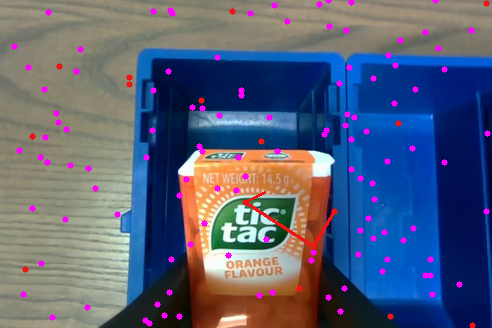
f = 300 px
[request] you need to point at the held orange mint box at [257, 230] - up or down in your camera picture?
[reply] up
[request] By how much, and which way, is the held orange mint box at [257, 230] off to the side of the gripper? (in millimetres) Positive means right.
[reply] 3
